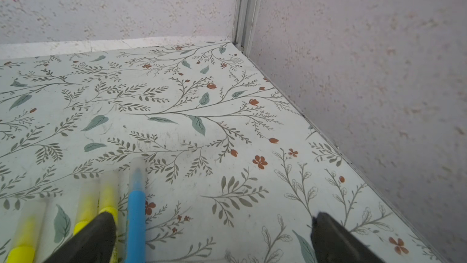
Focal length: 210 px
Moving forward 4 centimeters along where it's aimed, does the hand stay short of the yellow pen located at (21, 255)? Nope
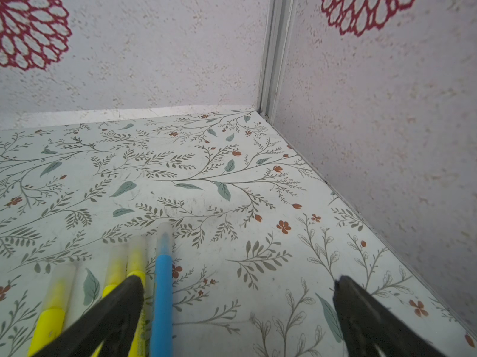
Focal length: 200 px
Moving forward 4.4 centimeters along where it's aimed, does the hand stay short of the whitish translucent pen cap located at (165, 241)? Yep
